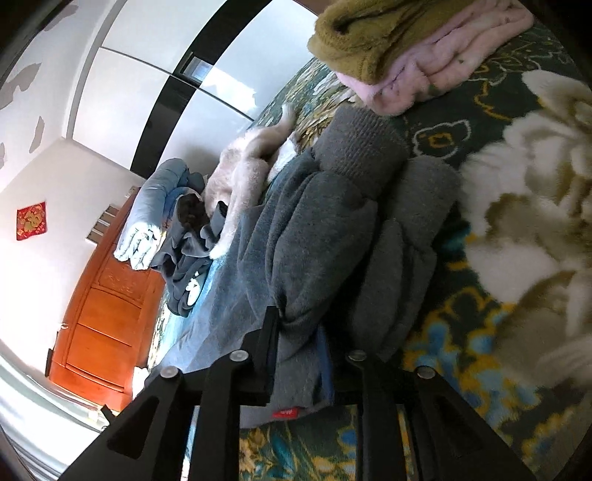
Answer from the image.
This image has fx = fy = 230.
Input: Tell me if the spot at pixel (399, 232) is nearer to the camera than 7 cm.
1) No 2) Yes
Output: 1) No
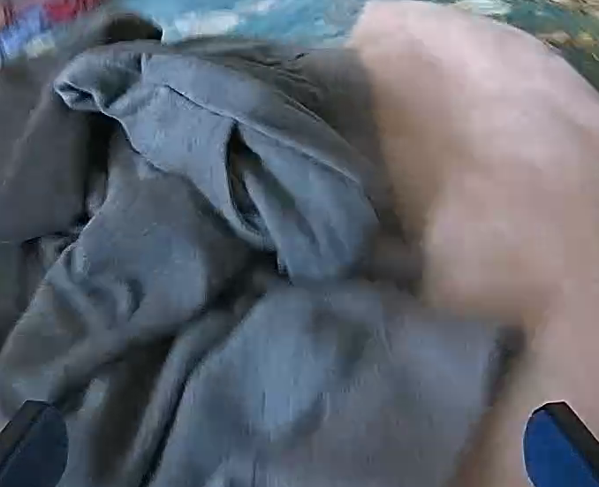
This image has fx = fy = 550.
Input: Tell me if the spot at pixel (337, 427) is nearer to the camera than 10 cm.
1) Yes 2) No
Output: 2) No
